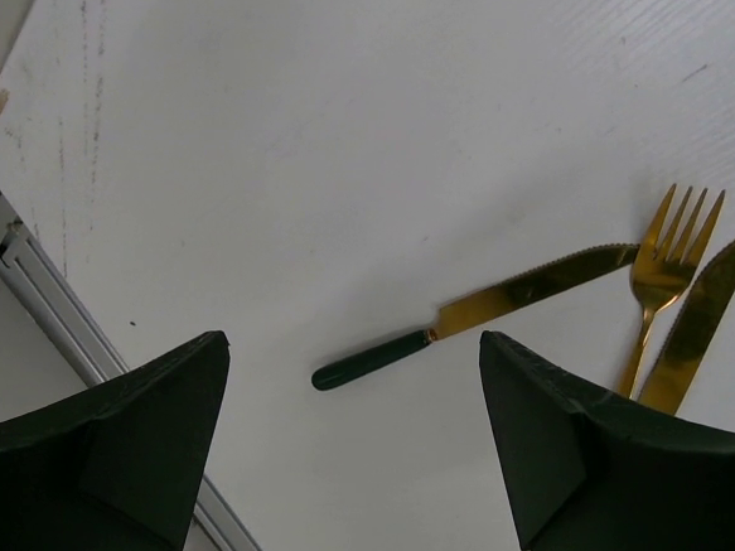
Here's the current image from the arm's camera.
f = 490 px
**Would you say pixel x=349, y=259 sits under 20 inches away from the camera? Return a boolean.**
true

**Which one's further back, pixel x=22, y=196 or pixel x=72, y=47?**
pixel x=22, y=196

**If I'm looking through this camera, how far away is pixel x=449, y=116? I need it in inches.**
around 9.1 inches

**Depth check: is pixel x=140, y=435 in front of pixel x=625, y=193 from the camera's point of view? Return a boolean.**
true

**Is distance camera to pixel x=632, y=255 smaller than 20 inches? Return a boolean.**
true

